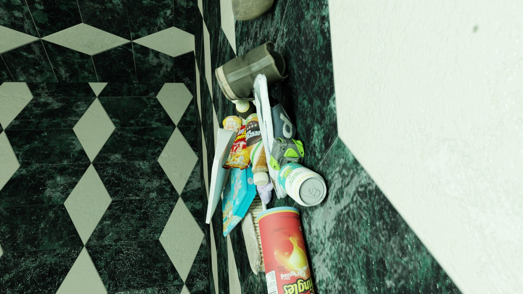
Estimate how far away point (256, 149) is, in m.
0.81
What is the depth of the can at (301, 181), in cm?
61.0
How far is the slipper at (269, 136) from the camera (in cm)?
72.3
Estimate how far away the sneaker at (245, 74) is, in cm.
80.0
